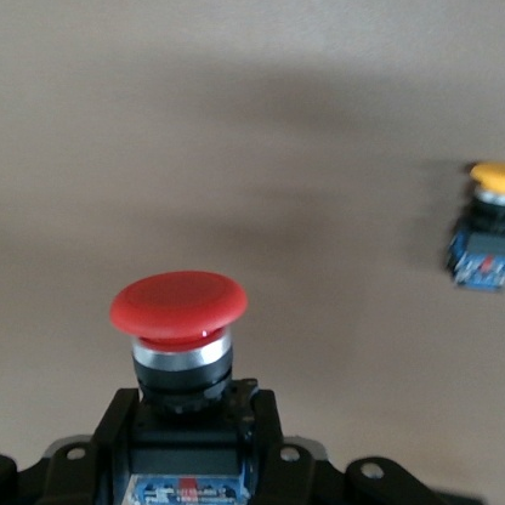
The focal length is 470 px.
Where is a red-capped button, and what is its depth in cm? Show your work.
Pixel: (175, 308)
Edges: (111, 310), (243, 310)
Size in the image = 243 - 111 = 132 px
Physical size ≈ 3.7 cm
Distance from the camera = focal length · physical size / size in the image = 470 · 3.7 / 132 = 13.2 cm
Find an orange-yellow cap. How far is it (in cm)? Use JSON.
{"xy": [499, 177], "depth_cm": 28.2}
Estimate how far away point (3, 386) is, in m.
0.45
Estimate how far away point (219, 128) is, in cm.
32.4
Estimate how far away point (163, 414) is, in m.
0.14
